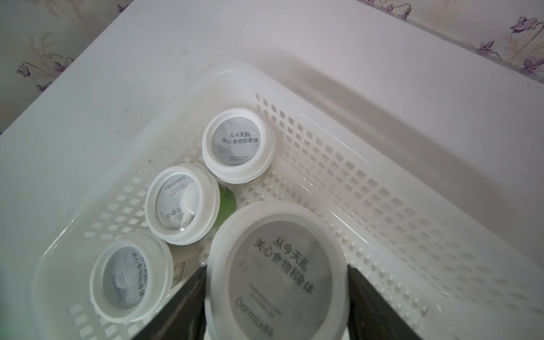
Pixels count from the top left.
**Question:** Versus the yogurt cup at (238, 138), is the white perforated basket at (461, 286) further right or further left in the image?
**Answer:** Right

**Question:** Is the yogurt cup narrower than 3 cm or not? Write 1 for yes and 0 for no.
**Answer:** 0

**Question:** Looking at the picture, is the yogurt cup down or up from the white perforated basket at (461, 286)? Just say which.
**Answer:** Up

